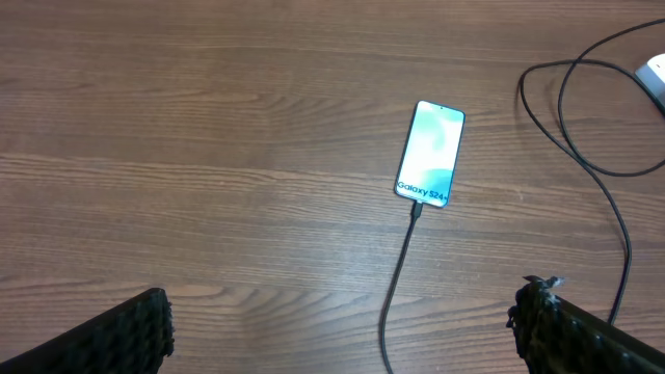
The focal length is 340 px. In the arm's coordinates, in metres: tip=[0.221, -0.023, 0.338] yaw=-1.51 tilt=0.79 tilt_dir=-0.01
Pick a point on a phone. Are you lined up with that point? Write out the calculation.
Phone: at (423, 183)
Spot straight below the gripper: (312, 304)
Offset right in the image ~ 0.150 m
Offset up in the image ~ 0.163 m
Image right, in the arm's axes = (cos(yaw), sin(yaw)) = (cos(-1.51), sin(-1.51)) = (0.061, -0.998)
Image up, in the arm's axes = (-sin(yaw), cos(yaw)) = (0.998, 0.061)
Move = offset right * image right + offset up * image up = 0.150 * (0.061, -0.998) + 0.163 * (0.998, 0.061) = (0.172, -0.140) m
Target = tip + move = (0.221, -0.023) + (0.172, -0.140) = (0.393, -0.163) m
Length of the move = sqrt(0.172**2 + (-0.140)**2) = 0.222 m
Lined up (within 0.02 m)? 0.222 >= 0.02, so no
